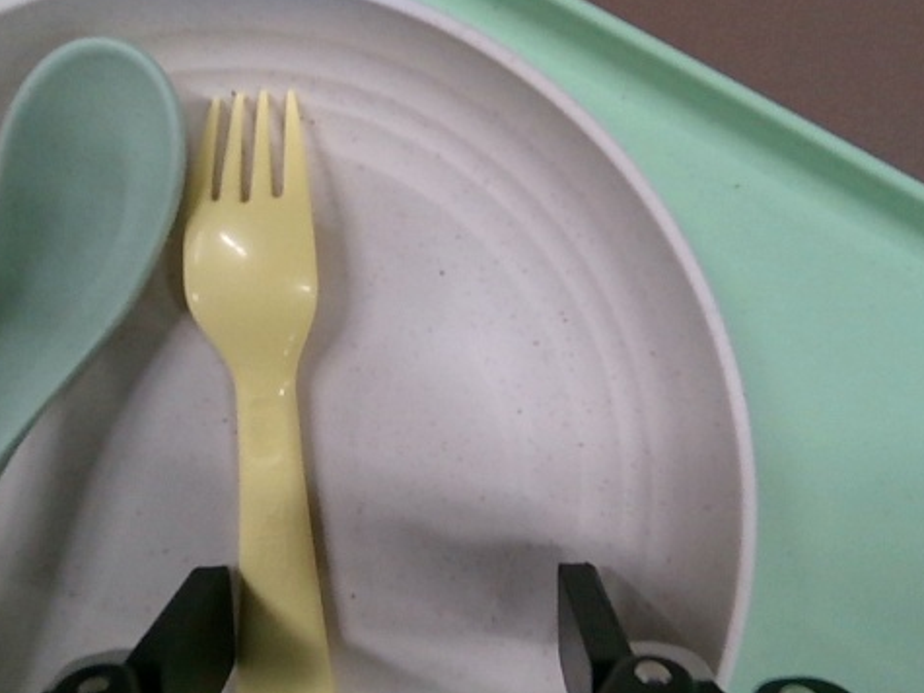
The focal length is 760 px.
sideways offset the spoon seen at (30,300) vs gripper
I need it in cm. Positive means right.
-6.7
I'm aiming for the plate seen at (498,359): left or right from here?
right
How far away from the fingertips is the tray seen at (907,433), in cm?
11.6
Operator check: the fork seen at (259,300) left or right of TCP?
left
